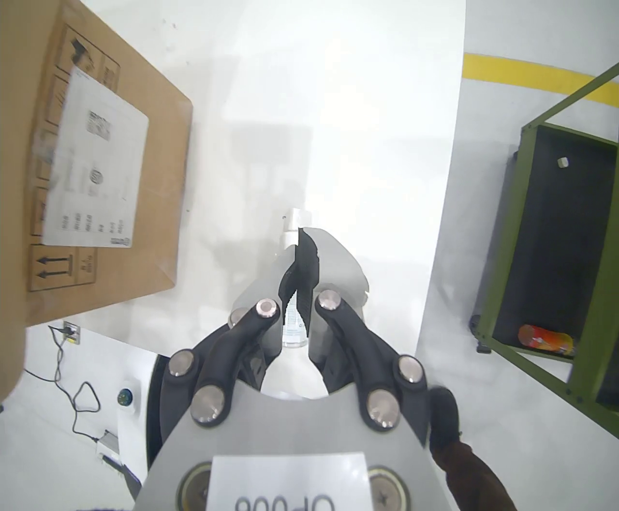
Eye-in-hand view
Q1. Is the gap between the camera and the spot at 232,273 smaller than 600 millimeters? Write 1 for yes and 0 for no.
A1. 1

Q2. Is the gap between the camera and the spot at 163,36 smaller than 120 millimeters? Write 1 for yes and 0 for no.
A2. 0

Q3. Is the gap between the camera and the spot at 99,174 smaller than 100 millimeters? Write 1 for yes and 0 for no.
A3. 0

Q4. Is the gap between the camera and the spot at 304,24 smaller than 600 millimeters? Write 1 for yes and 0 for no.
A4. 1

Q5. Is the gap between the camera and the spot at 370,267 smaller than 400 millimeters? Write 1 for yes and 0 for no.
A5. 1

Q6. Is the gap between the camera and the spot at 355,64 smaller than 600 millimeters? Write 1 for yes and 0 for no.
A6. 1

